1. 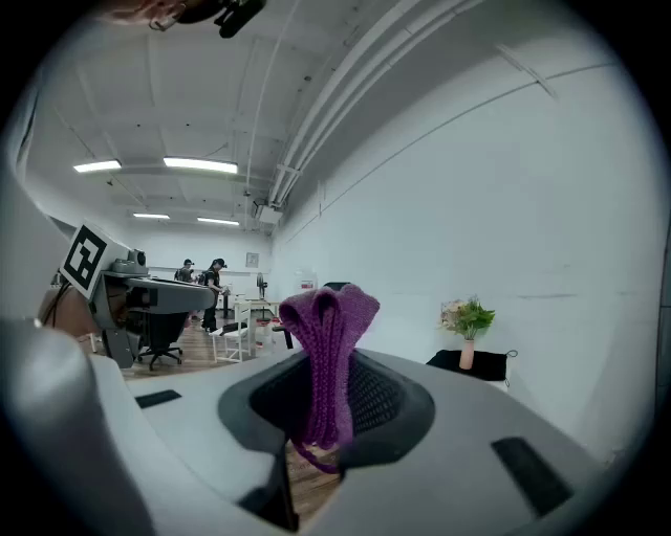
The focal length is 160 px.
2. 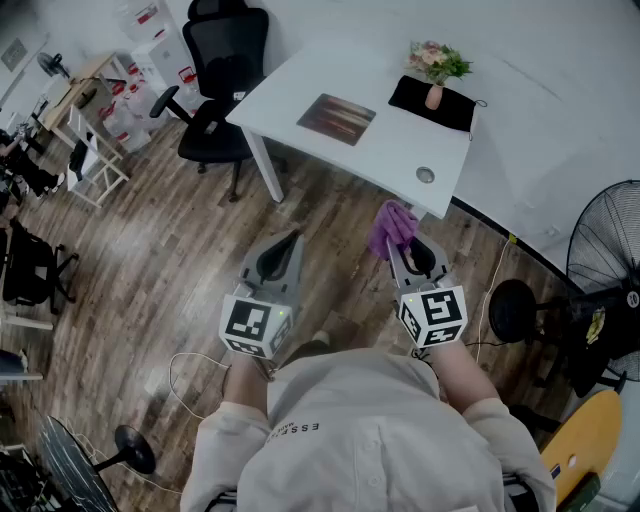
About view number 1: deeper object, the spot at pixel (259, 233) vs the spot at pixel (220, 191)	the spot at pixel (259, 233)
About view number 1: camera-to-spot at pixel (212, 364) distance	5.2 feet
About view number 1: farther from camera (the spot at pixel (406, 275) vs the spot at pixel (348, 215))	the spot at pixel (348, 215)
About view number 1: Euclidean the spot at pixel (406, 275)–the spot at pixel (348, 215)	3.0 feet
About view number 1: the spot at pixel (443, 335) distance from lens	2.4 feet
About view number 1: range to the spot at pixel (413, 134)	3.0 feet
